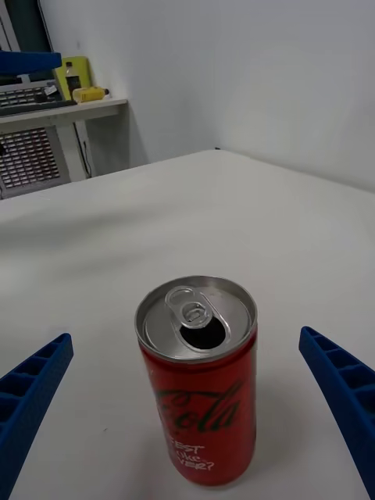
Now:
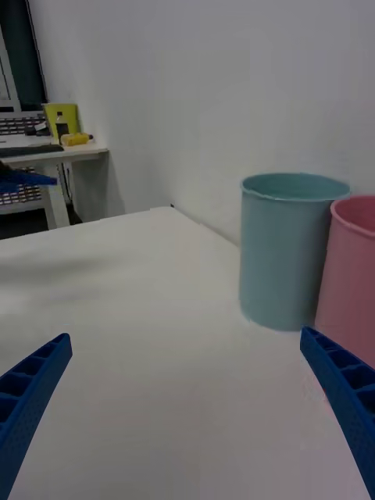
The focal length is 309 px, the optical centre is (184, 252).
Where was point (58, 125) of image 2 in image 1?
[68, 78]
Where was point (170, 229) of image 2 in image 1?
[225, 169]
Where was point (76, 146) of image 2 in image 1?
[90, 102]
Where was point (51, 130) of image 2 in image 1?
[62, 92]
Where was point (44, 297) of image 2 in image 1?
[61, 263]
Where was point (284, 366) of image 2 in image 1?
out of view
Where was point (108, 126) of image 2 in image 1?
[127, 68]
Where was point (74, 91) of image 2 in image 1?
[83, 41]
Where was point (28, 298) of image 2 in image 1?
[37, 265]
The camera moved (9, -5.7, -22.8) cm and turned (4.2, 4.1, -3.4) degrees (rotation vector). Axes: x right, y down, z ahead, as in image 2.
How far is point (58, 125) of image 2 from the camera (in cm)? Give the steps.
In image 1: (68, 78)
Lens distortion: small
Without the rotation = (68, 78) rotated by (-4.2, -4.1, 3.4) degrees = (57, 95)
Parallax in y = 95 - 125 = -30 px
Pixels from centre = 95 - 252 = -157 px
Depth = (focal length * move down - pixels from centre * move ahead) / parallax = (309 * (-5.7) - (-157) * (-22.8)) / (-30) = (-1761.3 - 3579.6) / (-30) = -5340.9 / (-30) = 178.0 cm
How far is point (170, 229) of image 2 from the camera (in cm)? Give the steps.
In image 1: (225, 169)
Lens distortion: small
Without the rotation = (225, 169) rotated by (-4.2, -4.1, 3.4) degrees = (206, 195)
Parallax in x = 206 - 170 = 36 px
Pixels from centre = 206 - 184 = 22 px
Depth = (focal length * move right - pixels from centre * move ahead) / parallax = (309 * 9 - 22 * (-22.8)) / 36 = (2781 - (-501.6)) / 36 = 3282.6 / 36 = 91.2 cm
